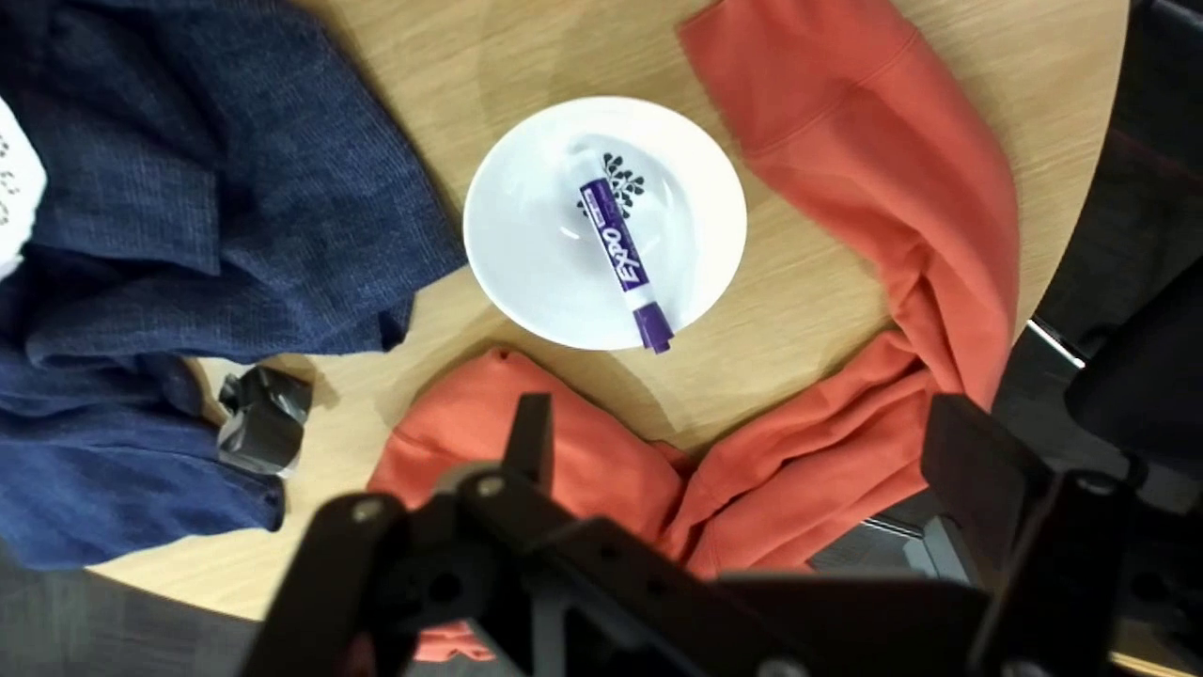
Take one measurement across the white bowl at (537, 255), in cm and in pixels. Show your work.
Actual size ≈ 14.8 cm
Opposite edges: (463, 223), (745, 223)
Apparent size = 745 − 463 = 282 px
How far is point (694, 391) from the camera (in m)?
0.509
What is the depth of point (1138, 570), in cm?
11.3
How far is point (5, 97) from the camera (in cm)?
32.0
